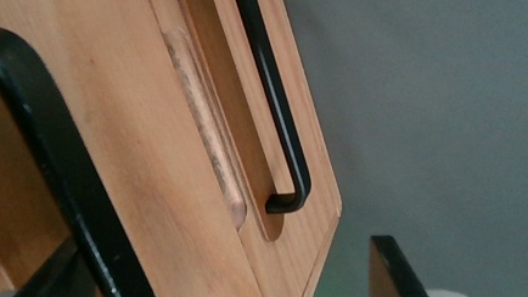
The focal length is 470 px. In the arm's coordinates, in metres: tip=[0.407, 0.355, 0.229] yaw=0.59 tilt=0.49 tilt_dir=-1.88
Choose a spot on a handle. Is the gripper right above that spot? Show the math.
Handle: at (13, 67)
Going straight down, the gripper lands at: (366, 27)
Offset right in the picture ≈ -0.041 m
Offset up in the picture ≈ 0.070 m, ignoring height (the point only appears below the landing spot because of the viewpoint)
Picture right, in the arm's axes = (cos(yaw), sin(yaw)) = (cos(0.59), sin(0.59)) = (0.831, 0.556)
Picture up, in the arm's axes = (-sin(yaw), cos(yaw)) = (-0.556, 0.831)
Move = offset right × picture right + offset up × picture up = -0.041 × (0.831, 0.556) + 0.070 × (-0.556, 0.831) = (-0.073, 0.035) m
Target = tip + move = (0.407, 0.355) + (-0.073, 0.035) = (0.334, 0.390) m
Distance to move = √((-0.073)² + 0.035²) = 0.081 m
Lined up (within 0.02 m)? 0.081 ≥ 0.02, so no
